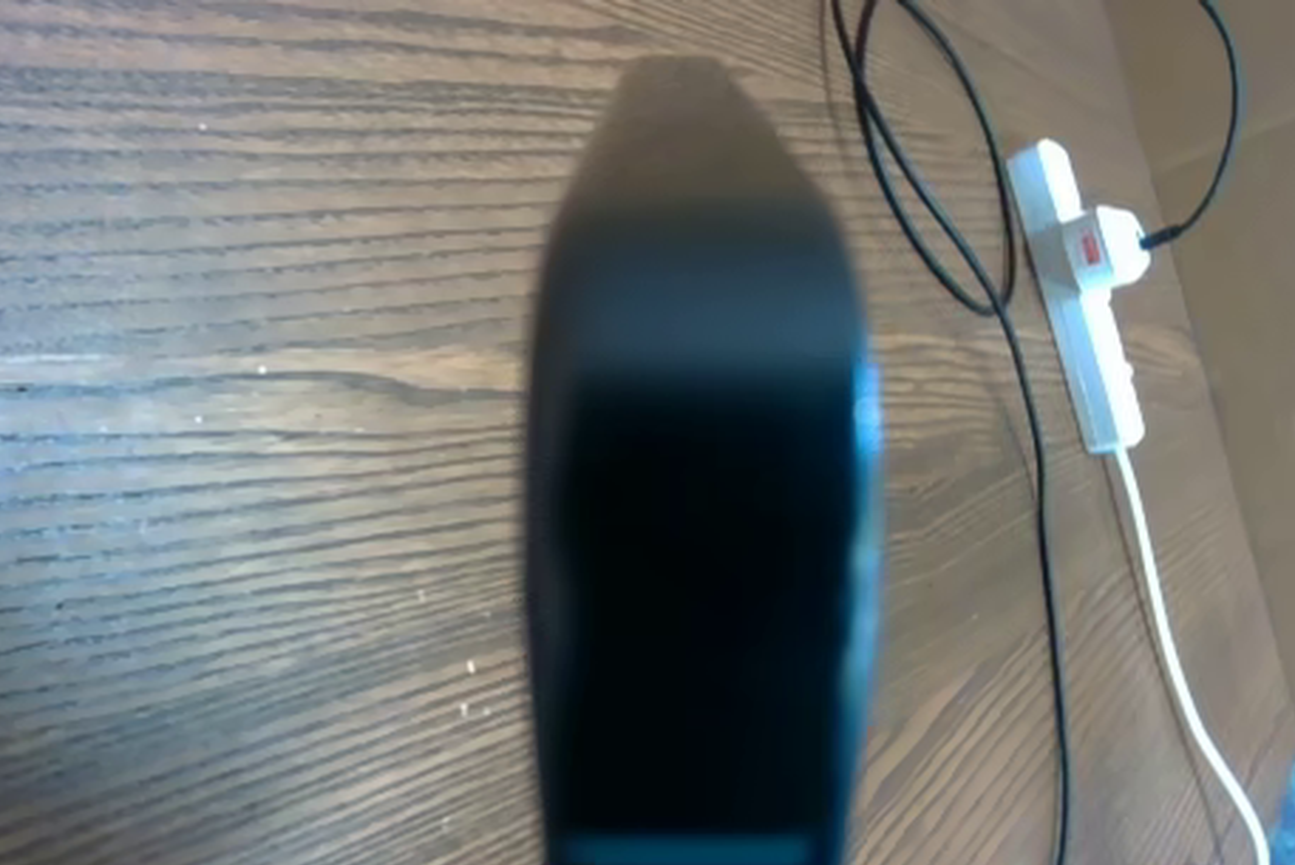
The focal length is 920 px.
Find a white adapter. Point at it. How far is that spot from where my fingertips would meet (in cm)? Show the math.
Where the fingertips would meet: at (678, 839), depth ≈ 9.5 cm
White adapter: at (1092, 259), depth ≈ 57.2 cm
Ahead = object depth − fingertip depth = 57.2 − 9.5 = 47.7 cm
Right of the fingertips ≈ 25.3 cm
Down from the fingertips ≈ -19.2 cm
Total distance = √(ahead² + right² + down²) = √(47.7² + 25.3² + (-19.2)²) = 57.3 cm
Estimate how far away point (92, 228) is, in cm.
19.1
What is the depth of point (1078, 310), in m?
0.593
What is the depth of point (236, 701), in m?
0.193
